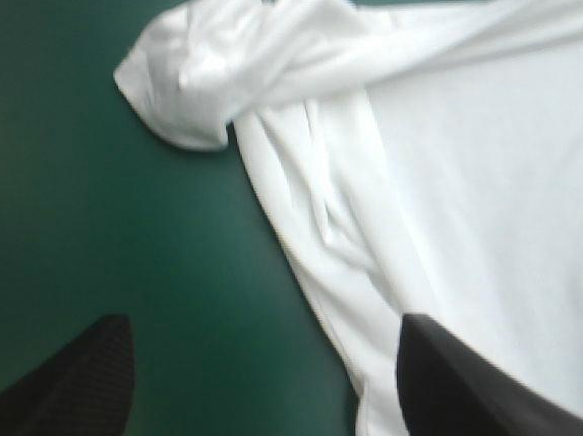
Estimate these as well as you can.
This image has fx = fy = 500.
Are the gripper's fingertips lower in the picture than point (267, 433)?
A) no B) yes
A)
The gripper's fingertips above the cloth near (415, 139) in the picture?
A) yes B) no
B)
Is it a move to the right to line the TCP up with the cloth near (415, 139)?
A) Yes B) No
A)
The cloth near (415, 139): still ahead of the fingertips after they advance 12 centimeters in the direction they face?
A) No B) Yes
B)
